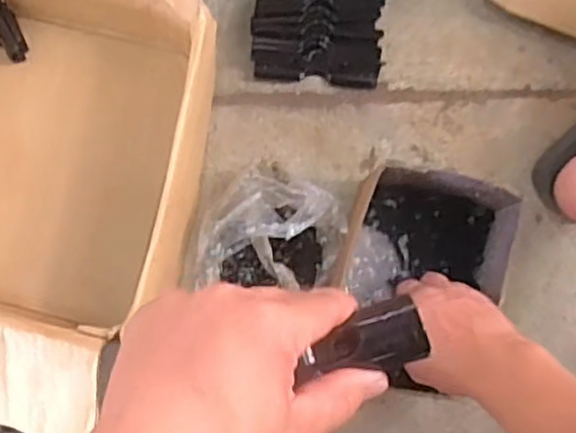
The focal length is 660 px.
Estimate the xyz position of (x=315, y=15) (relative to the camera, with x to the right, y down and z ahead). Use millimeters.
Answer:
(22, -202, 721)

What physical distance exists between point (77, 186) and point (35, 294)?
122 millimetres

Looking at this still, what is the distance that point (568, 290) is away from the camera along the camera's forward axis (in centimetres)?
72.8

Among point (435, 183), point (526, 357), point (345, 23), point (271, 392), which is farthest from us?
point (345, 23)

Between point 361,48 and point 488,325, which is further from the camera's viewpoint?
point 361,48

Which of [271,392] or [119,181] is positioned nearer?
[271,392]

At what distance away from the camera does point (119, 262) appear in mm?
675

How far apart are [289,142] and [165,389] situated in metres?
0.487

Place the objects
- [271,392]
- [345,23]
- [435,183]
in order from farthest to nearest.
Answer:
1. [345,23]
2. [435,183]
3. [271,392]

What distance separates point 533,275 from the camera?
2.396 feet

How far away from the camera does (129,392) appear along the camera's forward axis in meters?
0.274

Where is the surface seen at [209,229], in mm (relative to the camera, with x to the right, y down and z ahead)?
(-78, 13, 642)

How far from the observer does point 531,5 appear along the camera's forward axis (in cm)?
75.0

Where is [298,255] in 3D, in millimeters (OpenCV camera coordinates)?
(7, 41, 681)

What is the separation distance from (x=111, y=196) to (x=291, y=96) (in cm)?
22.1

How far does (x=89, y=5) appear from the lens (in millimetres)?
671

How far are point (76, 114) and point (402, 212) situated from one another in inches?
14.07

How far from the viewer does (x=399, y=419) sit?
687mm

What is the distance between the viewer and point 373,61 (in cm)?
74.0

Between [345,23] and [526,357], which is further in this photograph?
[345,23]

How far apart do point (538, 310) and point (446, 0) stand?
1.119 feet

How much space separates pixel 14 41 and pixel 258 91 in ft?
0.857

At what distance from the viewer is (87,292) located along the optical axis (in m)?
0.663
